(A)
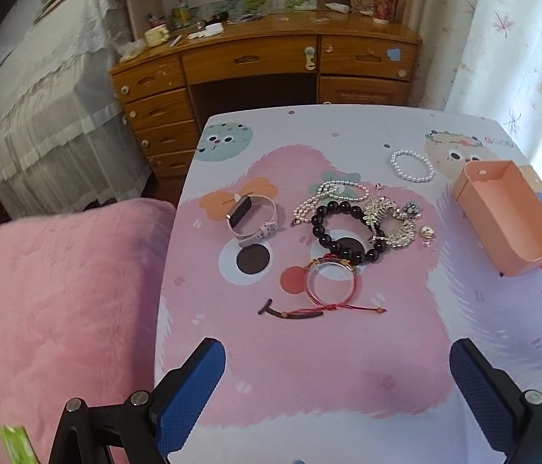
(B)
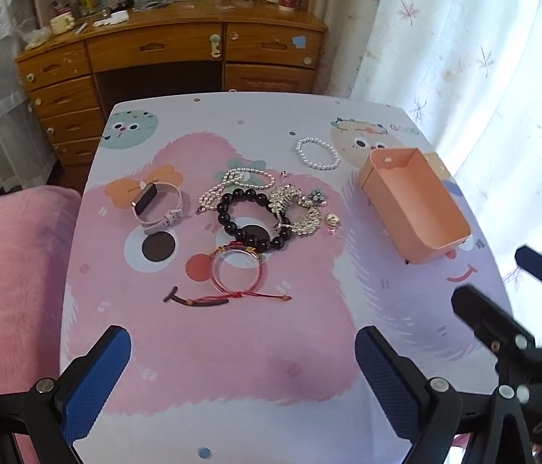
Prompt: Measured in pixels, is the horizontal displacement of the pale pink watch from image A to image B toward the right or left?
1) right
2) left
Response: 2)

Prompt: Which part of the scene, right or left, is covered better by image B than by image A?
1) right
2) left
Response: 1)

